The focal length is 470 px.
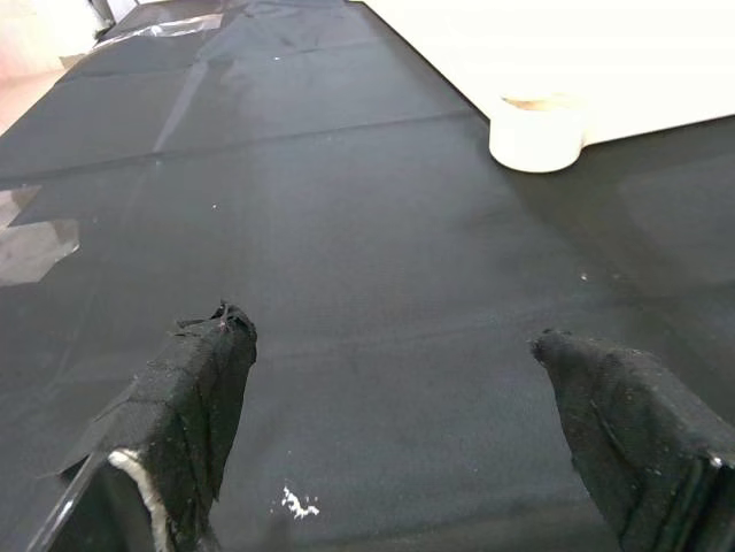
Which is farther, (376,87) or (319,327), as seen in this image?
(376,87)

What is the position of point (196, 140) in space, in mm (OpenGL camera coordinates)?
(-143, 111, -383)

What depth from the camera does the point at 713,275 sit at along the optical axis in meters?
0.222

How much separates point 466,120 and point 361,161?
0.095 m

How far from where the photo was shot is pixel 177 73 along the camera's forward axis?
1.654 ft

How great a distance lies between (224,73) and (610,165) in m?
0.394

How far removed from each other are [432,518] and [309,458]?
0.051 meters

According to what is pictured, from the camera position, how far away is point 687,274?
225 mm

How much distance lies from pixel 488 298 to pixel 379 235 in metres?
0.076

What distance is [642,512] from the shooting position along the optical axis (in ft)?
0.230

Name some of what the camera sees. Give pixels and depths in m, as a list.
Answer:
- socket [539,129]: 0.268 m

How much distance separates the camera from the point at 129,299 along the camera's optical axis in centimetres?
25.3

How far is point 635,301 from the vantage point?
0.217 metres

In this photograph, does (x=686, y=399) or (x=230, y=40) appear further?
(x=230, y=40)

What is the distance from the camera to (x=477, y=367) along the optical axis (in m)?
0.200

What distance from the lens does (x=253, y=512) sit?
166mm

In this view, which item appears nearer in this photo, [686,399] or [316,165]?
[686,399]

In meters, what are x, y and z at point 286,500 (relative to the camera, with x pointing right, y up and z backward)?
(-0.030, -0.082, -0.168)
